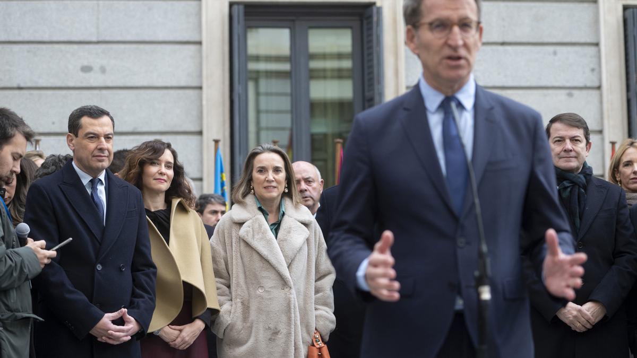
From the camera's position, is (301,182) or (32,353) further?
(301,182)

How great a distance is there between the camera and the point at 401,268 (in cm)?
290

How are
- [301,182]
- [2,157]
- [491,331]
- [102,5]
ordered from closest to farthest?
[491,331] < [2,157] < [301,182] < [102,5]

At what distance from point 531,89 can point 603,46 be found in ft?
3.50

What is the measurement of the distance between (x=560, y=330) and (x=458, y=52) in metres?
3.30

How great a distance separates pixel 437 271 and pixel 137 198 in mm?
3137

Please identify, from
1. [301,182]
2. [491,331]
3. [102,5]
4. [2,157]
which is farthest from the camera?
[102,5]

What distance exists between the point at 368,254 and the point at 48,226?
9.47 feet

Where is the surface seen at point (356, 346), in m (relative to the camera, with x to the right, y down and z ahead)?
(0.29, 1.27, 6.59)

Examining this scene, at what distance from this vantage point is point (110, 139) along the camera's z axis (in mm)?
5543

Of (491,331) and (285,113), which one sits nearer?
(491,331)

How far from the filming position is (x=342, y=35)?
11117 mm

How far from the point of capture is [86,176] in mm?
5422

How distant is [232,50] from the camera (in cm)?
1036

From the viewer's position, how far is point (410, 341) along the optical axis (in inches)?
113

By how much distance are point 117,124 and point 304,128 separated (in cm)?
237

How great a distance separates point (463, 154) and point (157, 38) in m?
7.85

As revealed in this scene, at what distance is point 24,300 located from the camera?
4887mm

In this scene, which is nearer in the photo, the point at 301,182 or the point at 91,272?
the point at 91,272

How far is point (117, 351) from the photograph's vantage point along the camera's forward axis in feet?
17.1

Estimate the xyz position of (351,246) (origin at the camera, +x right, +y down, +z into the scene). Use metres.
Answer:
(0.11, 0.23, 2.96)

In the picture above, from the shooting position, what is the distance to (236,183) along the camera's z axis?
655 cm

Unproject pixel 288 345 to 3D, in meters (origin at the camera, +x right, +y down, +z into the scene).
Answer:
(-0.20, 1.13, 5.86)
